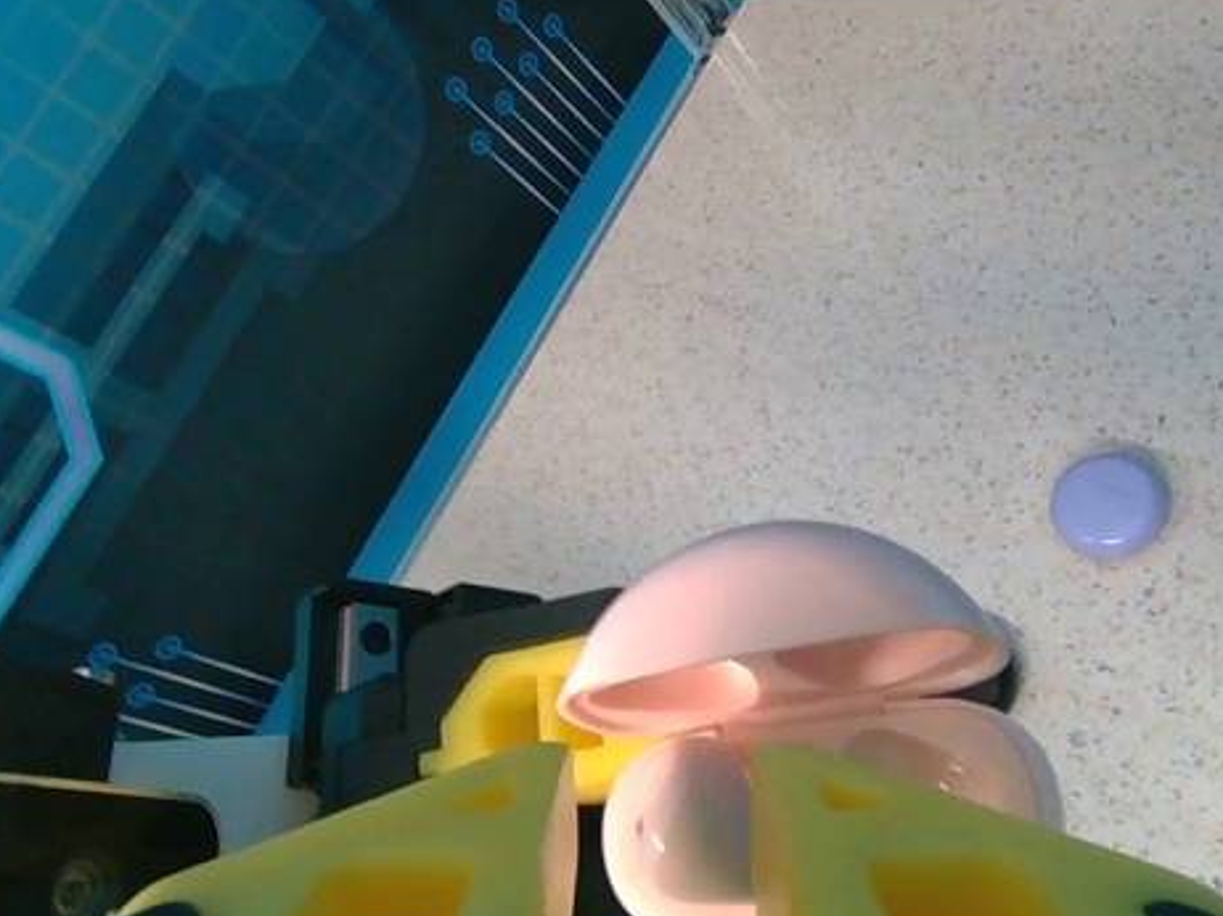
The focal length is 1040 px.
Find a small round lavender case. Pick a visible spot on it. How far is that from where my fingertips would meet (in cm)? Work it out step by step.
Where the fingertips would meet: pixel (662, 792), depth: about 9.3 cm
Small round lavender case: pixel (1110, 506), depth: about 46.1 cm
Forward = object depth - fingertip depth = 46.1 - 9.3 = 36.8 cm
Right of the fingertips: about 20.6 cm
Down from the fingertips: about 1.0 cm
Straight-line distance = sqrt(forward^2 + right^2 + down^2) = sqrt(36.8^2 + 20.6^2 + 1.0^2) = 42.2 cm
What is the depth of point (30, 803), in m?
0.118
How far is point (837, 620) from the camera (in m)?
0.100
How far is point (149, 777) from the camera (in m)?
0.144
